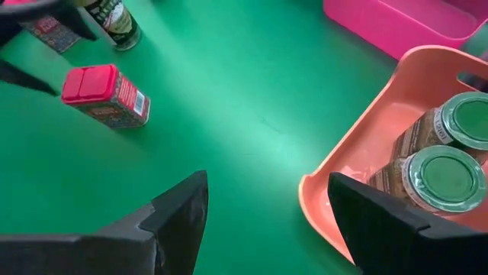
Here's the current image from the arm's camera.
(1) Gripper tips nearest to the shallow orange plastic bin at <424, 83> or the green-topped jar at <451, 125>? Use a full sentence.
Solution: Between the shallow orange plastic bin and the green-topped jar at <451, 125>, the closer to the fingers is the green-topped jar.
